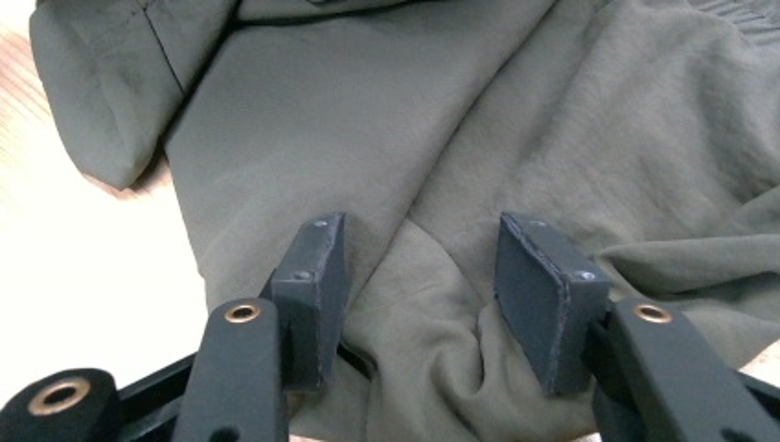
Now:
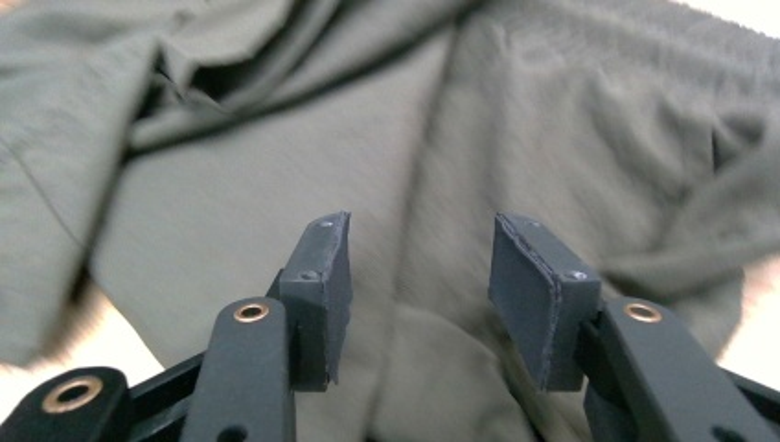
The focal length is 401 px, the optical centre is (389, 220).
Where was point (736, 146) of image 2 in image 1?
out of view
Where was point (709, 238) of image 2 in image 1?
out of view
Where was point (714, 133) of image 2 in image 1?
out of view
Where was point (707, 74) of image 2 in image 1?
out of view
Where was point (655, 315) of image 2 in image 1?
on the gripper
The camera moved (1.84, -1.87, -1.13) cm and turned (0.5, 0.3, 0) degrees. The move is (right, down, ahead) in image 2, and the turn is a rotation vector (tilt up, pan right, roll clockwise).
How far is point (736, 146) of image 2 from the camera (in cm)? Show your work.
Match in image 1: out of view, so can't triangulate
Estimated depth ≈ 13.8 cm
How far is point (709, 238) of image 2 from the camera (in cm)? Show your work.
Match in image 1: out of view, so can't triangulate
Estimated depth ≈ 11.5 cm
